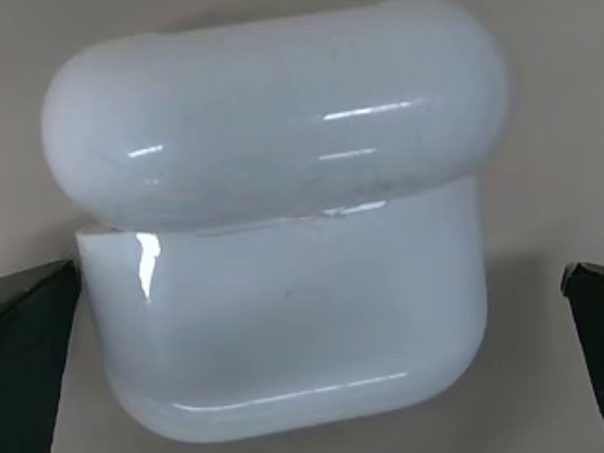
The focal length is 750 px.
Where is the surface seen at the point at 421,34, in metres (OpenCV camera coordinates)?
(0.013, -0.020, 0.081)

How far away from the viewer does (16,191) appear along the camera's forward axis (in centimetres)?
9.4

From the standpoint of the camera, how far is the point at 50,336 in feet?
0.28

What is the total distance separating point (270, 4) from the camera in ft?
0.32

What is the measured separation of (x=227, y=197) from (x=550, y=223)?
0.05 meters

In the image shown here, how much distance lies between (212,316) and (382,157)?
2.7 cm

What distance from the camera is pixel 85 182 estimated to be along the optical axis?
7.6 cm

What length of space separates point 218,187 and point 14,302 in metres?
0.03

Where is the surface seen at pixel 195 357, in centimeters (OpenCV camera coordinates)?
(-1.3, 1.5, 8.6)

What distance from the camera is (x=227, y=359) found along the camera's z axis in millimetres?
87

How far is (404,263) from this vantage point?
8.9 cm

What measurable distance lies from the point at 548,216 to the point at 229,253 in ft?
0.15

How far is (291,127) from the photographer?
0.08m

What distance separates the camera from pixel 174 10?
96 mm

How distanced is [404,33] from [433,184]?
1.7 centimetres

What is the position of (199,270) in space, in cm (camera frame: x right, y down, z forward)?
(-1.2, 0.5, 8.5)

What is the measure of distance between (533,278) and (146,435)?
0.06 metres

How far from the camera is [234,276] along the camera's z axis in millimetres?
86
